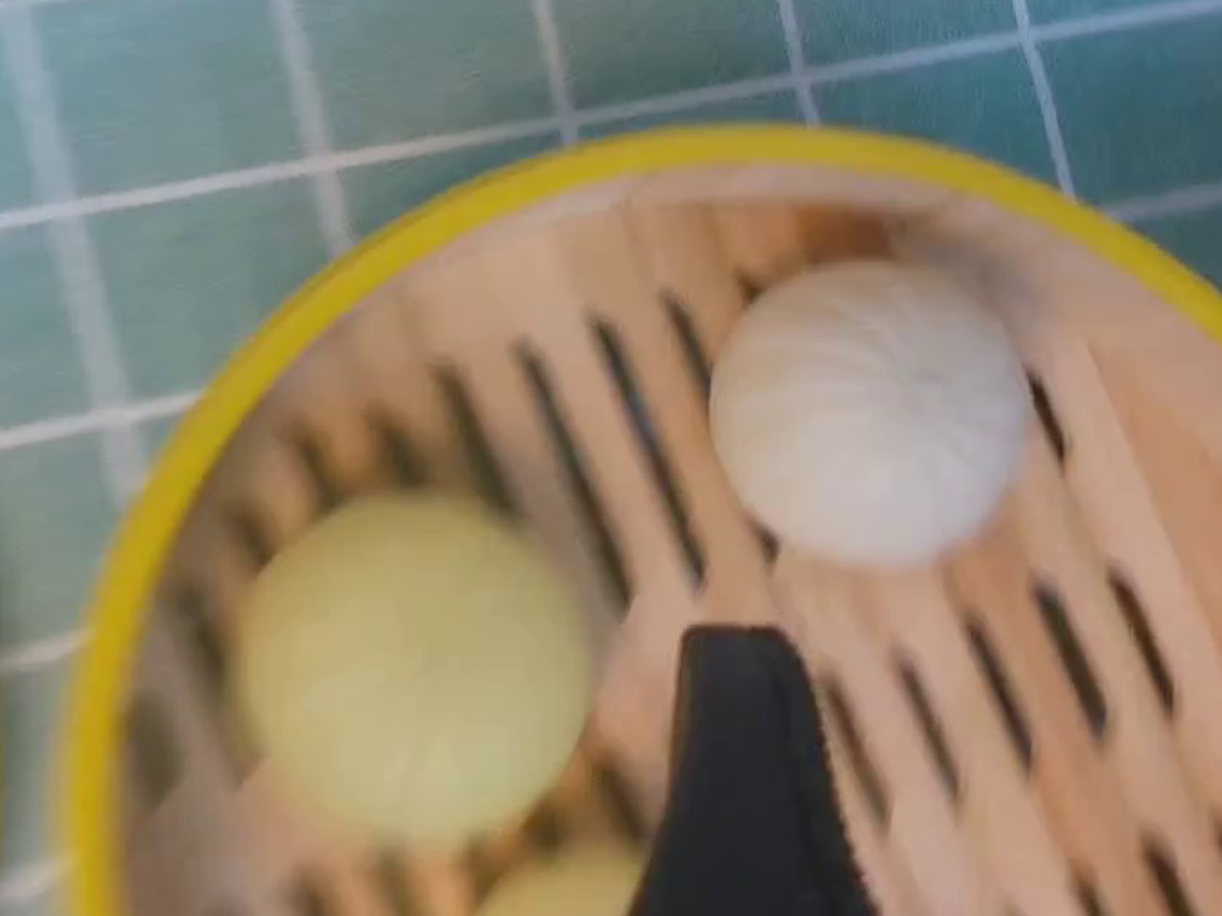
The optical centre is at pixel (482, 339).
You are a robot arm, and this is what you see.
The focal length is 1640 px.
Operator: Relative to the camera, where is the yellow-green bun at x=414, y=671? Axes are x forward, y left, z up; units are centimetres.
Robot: (23.6, 1.0, -4.8)
